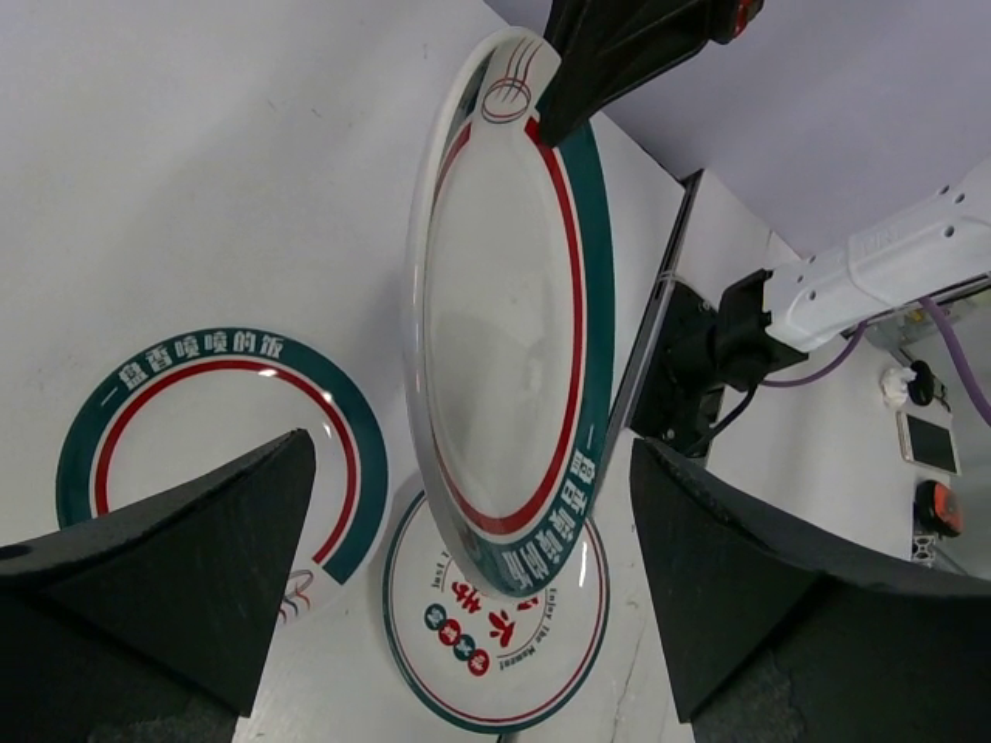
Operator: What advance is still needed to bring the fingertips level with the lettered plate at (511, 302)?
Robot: Around 10.8 cm.
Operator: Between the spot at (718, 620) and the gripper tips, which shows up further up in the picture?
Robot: The gripper tips.
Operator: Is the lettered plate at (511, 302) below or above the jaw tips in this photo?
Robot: Above.
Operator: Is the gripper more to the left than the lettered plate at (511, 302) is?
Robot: Yes.
